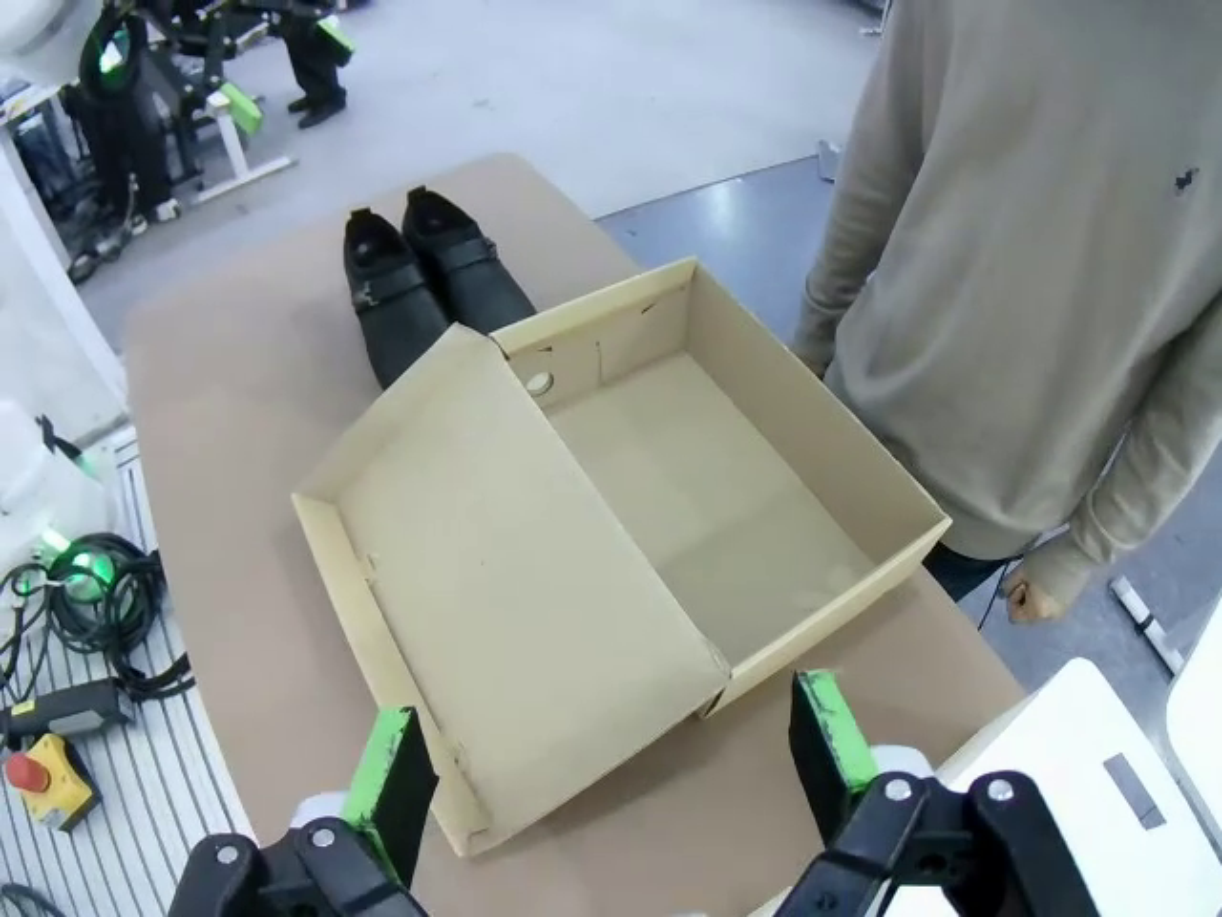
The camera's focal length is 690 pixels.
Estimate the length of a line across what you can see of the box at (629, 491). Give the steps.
Physical span: about 42.8 cm
Opposite edges: (358, 656), (816, 379)
Span in the image = sqrt((816 - 358)^2 + (656 - 379)^2) = 535 px
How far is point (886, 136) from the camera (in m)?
0.540
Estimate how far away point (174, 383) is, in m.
0.681
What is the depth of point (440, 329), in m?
0.647
